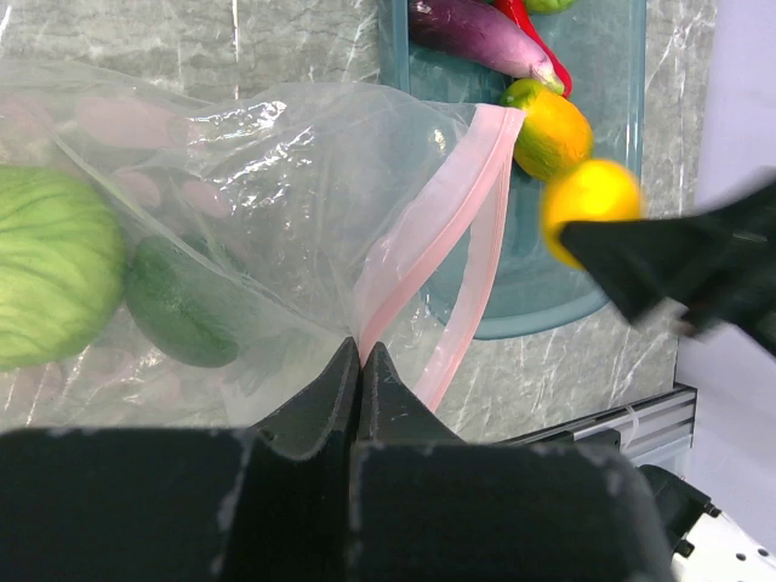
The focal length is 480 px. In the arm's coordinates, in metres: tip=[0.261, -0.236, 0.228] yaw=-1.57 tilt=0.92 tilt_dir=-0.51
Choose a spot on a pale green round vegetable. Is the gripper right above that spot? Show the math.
Pale green round vegetable: pixel (63, 254)
Where the gripper would land: (223, 292)
Offset right in the image ~ -0.082 m
Offset up in the image ~ 0.026 m
Image right, in the arm's axes = (cos(yaw), sin(yaw)) = (cos(-1.57), sin(-1.57)) = (0.001, -1.000)
Image up, in the arm's axes = (-sin(yaw), cos(yaw)) = (1.000, 0.001)
Move = offset right * image right + offset up * image up = -0.082 * (0.001, -1.000) + 0.026 * (1.000, 0.001) = (0.026, 0.082) m
New position = tip + move = (0.261, -0.236) + (0.026, 0.082) = (0.287, -0.154) m
Length of the move = sqrt(0.026**2 + 0.082**2) = 0.086 m
Lined up (within 0.02 m)? 0.086 >= 0.02, so no
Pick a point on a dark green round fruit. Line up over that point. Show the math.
Dark green round fruit: pixel (176, 300)
Where the gripper would land: (223, 292)
Offset right in the image ~ -0.028 m
Offset up in the image ~ -0.003 m
Image right, in the arm's axes = (cos(yaw), sin(yaw)) = (cos(-1.57), sin(-1.57)) = (0.001, -1.000)
Image up, in the arm's axes = (-sin(yaw), cos(yaw)) = (1.000, 0.001)
Move = offset right * image right + offset up * image up = -0.028 * (0.001, -1.000) + (-0.003) * (1.000, 0.001) = (-0.003, 0.028) m
New position = tip + move = (0.261, -0.236) + (-0.003, 0.028) = (0.258, -0.208) m
Length of the move = sqrt((-0.003)**2 + 0.028**2) = 0.028 m
Lined up to begin with (within 0.02 m)? 0.028 >= 0.02, so no
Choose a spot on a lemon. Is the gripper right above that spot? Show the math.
Lemon: pixel (599, 190)
Where the gripper would land: (223, 292)
Offset right in the image ~ 0.207 m
Offset up in the image ~ 0.067 m
Image right, in the arm's axes = (cos(yaw), sin(yaw)) = (cos(-1.57), sin(-1.57)) = (0.001, -1.000)
Image up, in the arm's axes = (-sin(yaw), cos(yaw)) = (1.000, 0.001)
Move = offset right * image right + offset up * image up = 0.207 * (0.001, -1.000) + 0.067 * (1.000, 0.001) = (0.067, -0.207) m
New position = tip + move = (0.261, -0.236) + (0.067, -0.207) = (0.328, -0.443) m
Length of the move = sqrt(0.067**2 + (-0.207)**2) = 0.218 m
Lined up (within 0.02 m)? 0.218 >= 0.02, so no
